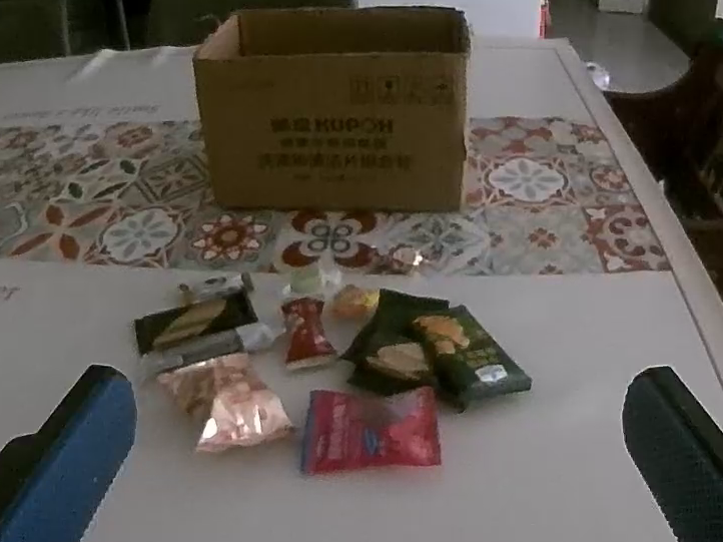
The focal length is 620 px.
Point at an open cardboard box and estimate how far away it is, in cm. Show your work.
Pixel: (334, 121)
Edges: (197, 109), (466, 109)
Span in pixels = 466 - 197 = 269 px
True span ≈ 22.7 cm
Distance from the camera = focal length × true span / span in pixels = 620 × 22.7 / 269 = 52.3 cm
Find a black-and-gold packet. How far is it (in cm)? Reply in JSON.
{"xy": [196, 325], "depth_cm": 42.6}
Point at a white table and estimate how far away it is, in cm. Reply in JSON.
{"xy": [571, 501], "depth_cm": 30.6}
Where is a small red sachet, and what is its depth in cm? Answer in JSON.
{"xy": [307, 333], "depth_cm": 41.2}
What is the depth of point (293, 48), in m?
0.623
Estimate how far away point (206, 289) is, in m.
0.464
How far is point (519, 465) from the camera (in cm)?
33.1
